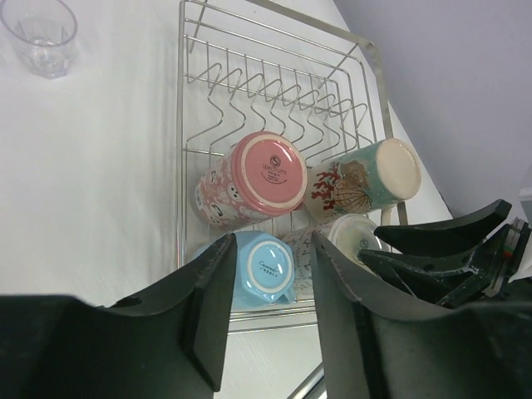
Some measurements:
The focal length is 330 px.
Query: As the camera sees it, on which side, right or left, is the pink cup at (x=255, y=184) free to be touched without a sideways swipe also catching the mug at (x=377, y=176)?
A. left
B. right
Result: A
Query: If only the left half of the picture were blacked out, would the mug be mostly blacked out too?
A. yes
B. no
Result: B
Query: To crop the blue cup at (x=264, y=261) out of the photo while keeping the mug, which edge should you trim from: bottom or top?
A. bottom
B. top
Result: A
